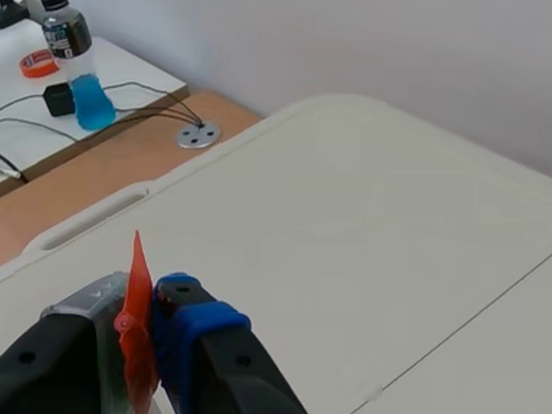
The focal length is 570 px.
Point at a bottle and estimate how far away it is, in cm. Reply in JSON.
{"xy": [65, 28], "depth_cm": 85.4}
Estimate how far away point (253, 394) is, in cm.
8.1
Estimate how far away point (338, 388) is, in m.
0.334
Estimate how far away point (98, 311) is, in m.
0.108
